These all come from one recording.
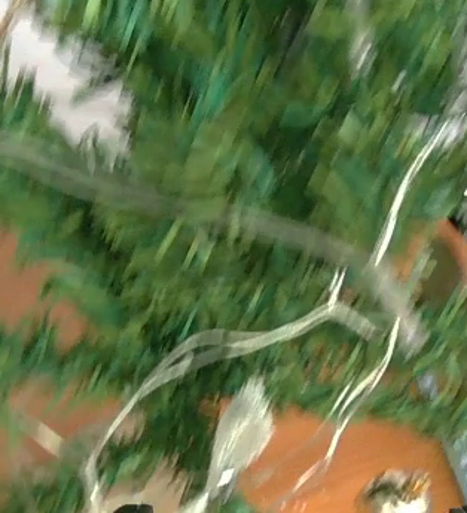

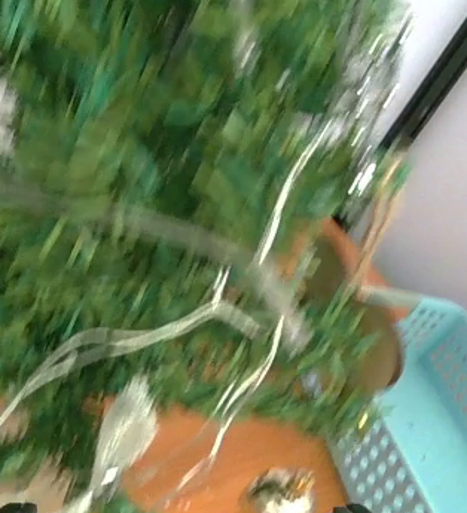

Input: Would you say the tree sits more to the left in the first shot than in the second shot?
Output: No.
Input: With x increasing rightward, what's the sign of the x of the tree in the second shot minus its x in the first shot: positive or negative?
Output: Negative.
